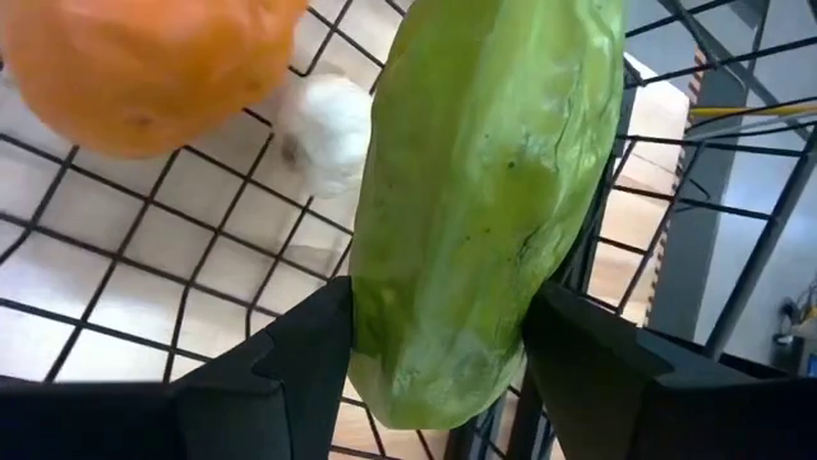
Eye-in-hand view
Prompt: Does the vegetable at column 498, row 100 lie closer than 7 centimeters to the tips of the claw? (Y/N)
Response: Y

